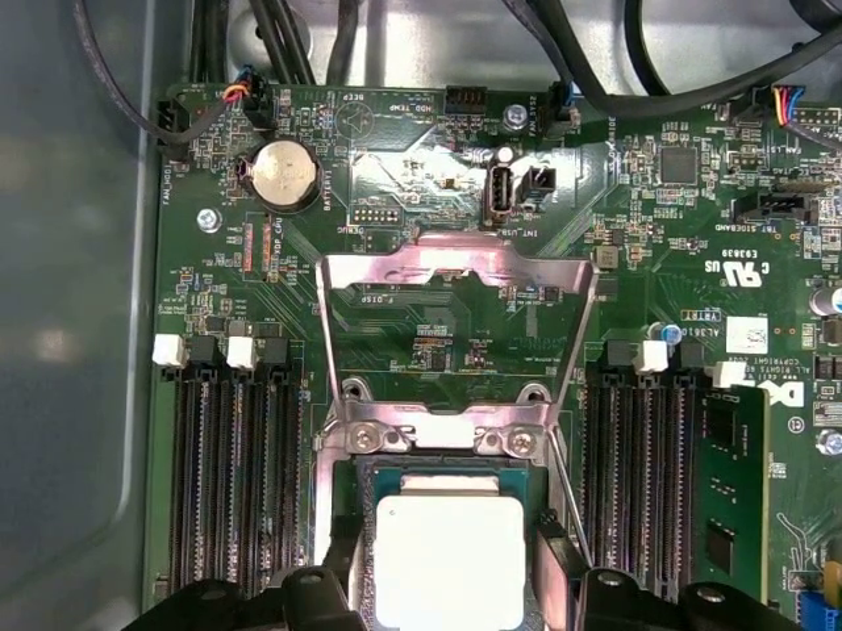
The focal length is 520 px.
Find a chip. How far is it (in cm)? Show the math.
Position in the image: (679, 161)
Edge pixels: (661, 165), (697, 165)
Size in pixels = 697 - 661 = 36 px
True size: about 1.2 cm
Distance = focal length * true size / size in pixels = 520 * 1.2 / 36 = 17.3 cm
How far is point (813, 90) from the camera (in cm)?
17.7
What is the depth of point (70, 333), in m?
0.127
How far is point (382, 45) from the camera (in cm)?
18.0
